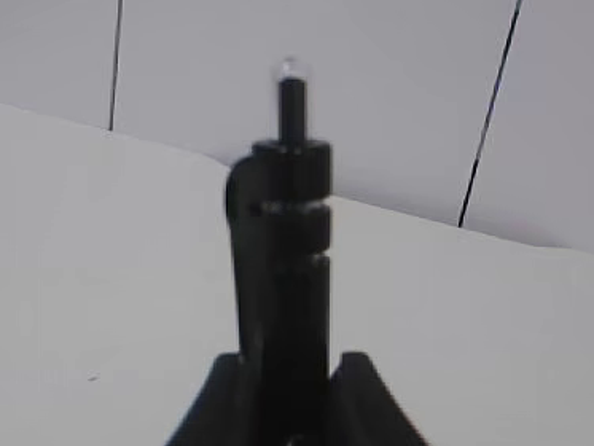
- Taking point (118, 236) as the closer one, how much farther is point (414, 69)?
[A] 7.2 cm [B] 22.5 cm [C] 12.7 cm
- [C]
- Taking point (435, 370) as the closer one, how much farther is point (464, 136)?
[A] 25.4 cm [B] 13.8 cm
- [A]
- Taking point (553, 309) as the closer one, how much farther is point (532, 121)?
[A] 5.8 cm [B] 11.2 cm
- [B]
- Measure how far point (435, 370) and point (414, 69) are from each other.
[A] 72.4 cm [B] 17.4 cm [C] 35.5 cm
- [C]
- What's the distance to point (438, 242) from the camera position?
[A] 39.2 cm [B] 20.3 cm [C] 10.6 cm [D] 75.5 cm
- [D]
- Point (553, 309) from point (532, 121), distance?
[A] 20.5 cm [B] 12.1 cm [C] 34.7 cm [D] 58.9 cm
- [A]
- How far is point (118, 236) located from point (464, 136)?
[A] 36.0 cm [B] 78.5 cm [C] 16.5 cm
- [A]
